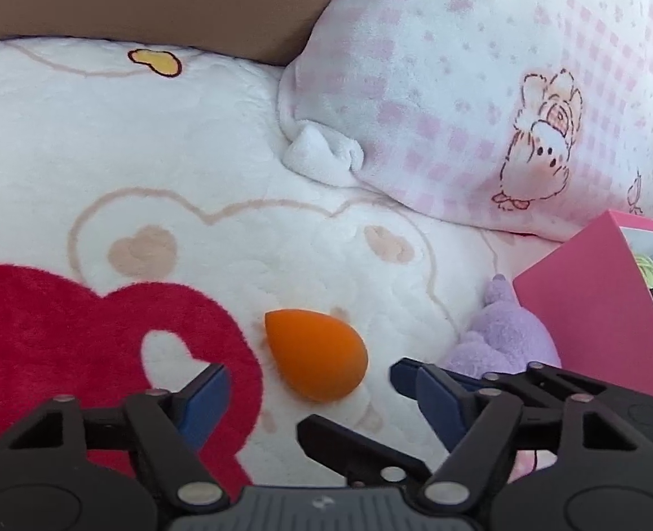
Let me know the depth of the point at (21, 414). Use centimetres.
13.0 cm.

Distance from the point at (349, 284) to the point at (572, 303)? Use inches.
6.8 in.

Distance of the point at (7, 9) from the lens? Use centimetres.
17.7 cm.

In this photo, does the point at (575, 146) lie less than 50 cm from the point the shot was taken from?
Yes.

